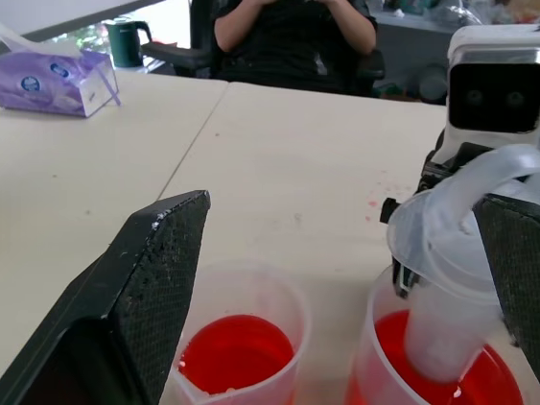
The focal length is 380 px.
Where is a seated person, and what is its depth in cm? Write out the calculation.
Pixel: (294, 11)
Endpoints: (212, 15), (374, 20)
Size in the image = √((374 − 212)² + (20 − 15)²) = 162 px
Actual size ≈ 45.2 cm
Distance = focal length × actual size ÷ size in the image = 380 × 45.2 ÷ 162 = 106.0 cm
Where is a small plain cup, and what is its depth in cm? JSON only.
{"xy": [243, 347], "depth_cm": 23.4}
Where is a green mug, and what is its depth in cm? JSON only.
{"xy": [126, 40], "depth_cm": 138.8}
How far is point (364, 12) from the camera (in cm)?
108.4
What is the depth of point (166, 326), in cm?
7.3
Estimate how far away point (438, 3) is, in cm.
135.7
